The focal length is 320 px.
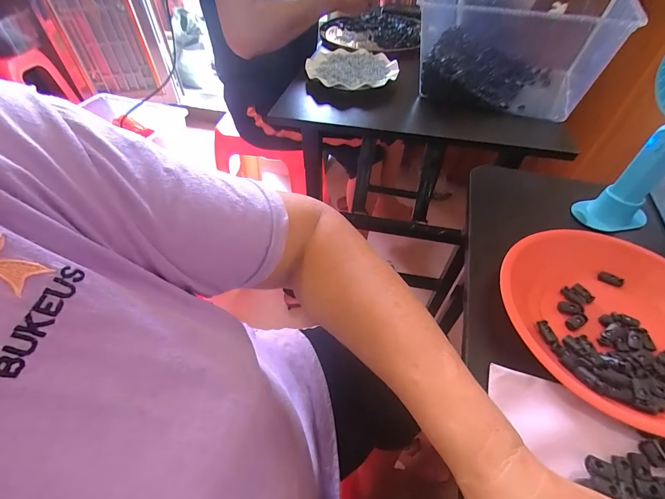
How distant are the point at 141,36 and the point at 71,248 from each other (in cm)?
209.1

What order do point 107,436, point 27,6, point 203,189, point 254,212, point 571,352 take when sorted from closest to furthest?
point 107,436
point 203,189
point 254,212
point 571,352
point 27,6

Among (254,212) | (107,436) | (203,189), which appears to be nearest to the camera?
(107,436)

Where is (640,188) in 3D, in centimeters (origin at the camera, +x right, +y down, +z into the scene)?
(34.0, -6.7, 35.5)

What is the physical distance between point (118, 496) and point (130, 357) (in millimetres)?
59

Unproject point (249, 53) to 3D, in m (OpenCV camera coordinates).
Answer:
(-0.179, -0.421, 0.691)

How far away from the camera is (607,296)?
0.332 meters

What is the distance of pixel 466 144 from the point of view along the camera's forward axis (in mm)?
539

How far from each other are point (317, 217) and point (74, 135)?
0.170 metres

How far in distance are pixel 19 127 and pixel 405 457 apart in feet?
3.063

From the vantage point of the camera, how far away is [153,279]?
191 mm

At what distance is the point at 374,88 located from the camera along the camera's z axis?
602 mm

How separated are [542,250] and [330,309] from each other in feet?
0.793

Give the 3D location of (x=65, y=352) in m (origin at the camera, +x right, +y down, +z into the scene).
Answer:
(-0.116, 0.044, 0.139)

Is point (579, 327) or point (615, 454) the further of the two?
point (579, 327)

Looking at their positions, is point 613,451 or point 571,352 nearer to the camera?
point 613,451

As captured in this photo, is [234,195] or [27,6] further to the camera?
[27,6]

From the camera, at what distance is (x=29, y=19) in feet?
5.041

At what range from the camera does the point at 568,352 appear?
0.275m

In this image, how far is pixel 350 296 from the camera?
25.1 cm

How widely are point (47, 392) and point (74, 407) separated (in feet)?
0.043

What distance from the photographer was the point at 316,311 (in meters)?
0.274

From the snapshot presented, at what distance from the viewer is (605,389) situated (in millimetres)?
245
